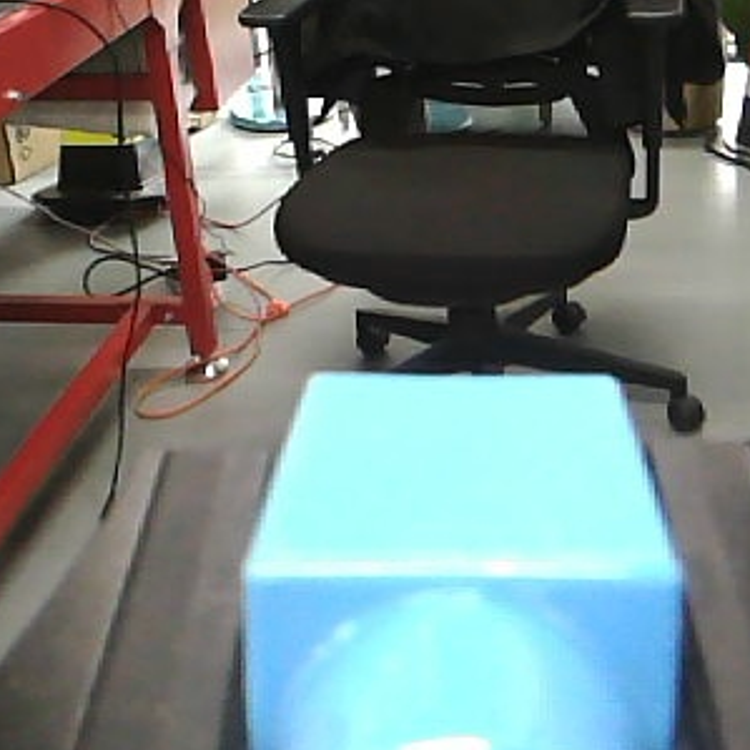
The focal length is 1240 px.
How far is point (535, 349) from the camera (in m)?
1.931
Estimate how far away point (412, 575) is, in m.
0.079
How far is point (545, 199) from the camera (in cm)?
169.3
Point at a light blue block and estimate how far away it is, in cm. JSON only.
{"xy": [465, 553], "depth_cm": 8.1}
